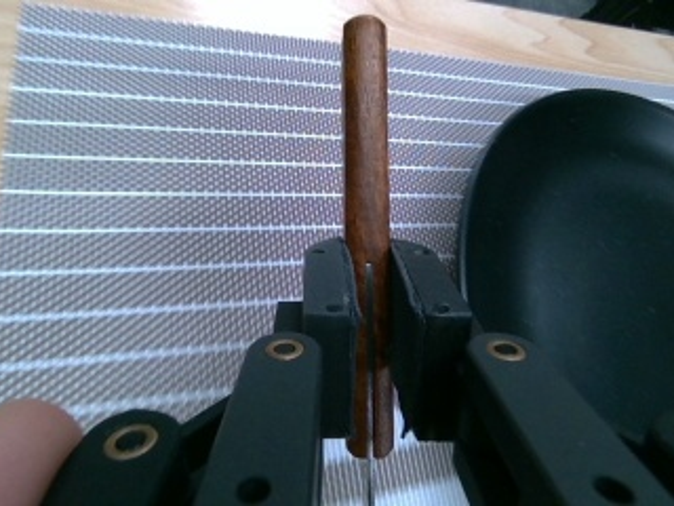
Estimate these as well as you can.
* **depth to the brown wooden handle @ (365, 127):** 10.0 cm.
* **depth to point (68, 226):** 13.4 cm.
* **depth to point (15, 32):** 15.3 cm.
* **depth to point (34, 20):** 15.7 cm.
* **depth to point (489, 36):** 23.8 cm.
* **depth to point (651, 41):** 29.1 cm.
